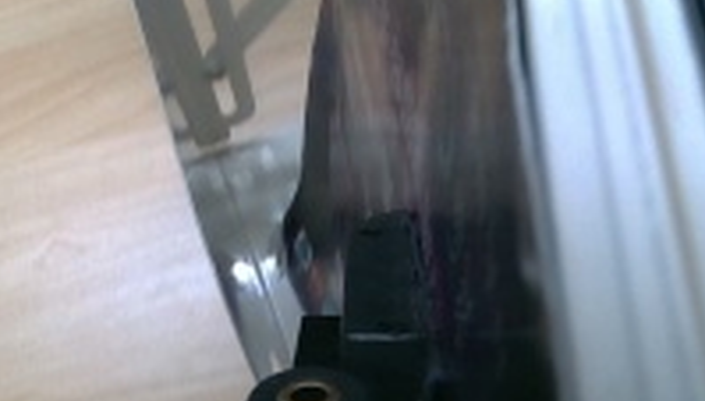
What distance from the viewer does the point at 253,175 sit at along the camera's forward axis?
334 millimetres

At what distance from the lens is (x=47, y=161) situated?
0.34 meters

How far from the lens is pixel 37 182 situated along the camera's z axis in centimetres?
33.6

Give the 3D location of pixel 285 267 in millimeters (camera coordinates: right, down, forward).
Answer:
(-28, 28, 322)

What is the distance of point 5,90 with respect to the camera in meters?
0.35

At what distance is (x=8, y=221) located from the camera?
1.080 ft

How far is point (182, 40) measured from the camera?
26.1cm

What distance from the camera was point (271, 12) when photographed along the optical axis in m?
0.27

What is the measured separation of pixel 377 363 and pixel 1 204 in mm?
284

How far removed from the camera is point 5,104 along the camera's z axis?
0.35 m

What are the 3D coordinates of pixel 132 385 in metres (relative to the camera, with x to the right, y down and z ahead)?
(-0.087, 0.073, 0.304)

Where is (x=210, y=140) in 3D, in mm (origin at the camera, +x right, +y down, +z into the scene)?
(-60, -25, 332)

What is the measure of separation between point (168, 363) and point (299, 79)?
0.446 feet

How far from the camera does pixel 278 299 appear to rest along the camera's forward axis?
31.7 centimetres

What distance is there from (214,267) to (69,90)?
10.9cm
